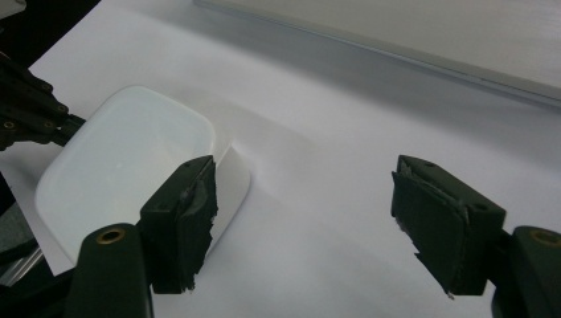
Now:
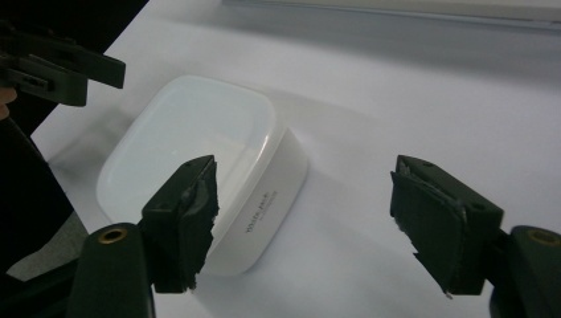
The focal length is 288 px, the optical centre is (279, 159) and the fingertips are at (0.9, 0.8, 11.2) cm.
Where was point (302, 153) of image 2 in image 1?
[244, 167]
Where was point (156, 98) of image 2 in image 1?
[104, 109]
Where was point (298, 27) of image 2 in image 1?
[262, 40]
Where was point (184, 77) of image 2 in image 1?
[133, 88]
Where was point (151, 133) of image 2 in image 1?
[96, 144]
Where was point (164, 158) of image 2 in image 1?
[110, 170]
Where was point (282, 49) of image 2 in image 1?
[244, 61]
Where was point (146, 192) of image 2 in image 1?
[88, 201]
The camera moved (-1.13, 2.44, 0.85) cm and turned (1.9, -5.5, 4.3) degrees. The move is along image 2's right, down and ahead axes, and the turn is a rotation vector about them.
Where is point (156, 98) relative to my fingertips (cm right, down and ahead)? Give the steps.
In image 1: (104, 109)
Lens distortion: small
With the camera's turn undone = (104, 109) rotated by (-1.9, 5.5, -4.3) degrees = (138, 133)
Parallax in y = 133 - 98 = 35 px
Pixels from centre = 133 - 159 = -26 px
Depth = (focal length × move down - pixels from centre × move ahead) / parallax = (288 × 2.44 - (-26) × 0.85) / 35 = (702.72 - (-22.1)) / 35 = 724.82 / 35 = 20.7 cm
Right of the camera = (x - centre x) × depth / focal length = (156 - 279) × 20.7 / 288 = -8.8 cm
Down from the camera = (y - centre y) × depth / focal length = (98 - 159) × 20.7 / 288 = -4.4 cm
From the fingertips = (right, down, depth) - fingertips = (-8.8, -4.4, 20.7) - (0.9, 0.8, 11.2) = (-9.7, -5.2, 9.5) cm
Between the fingers? no
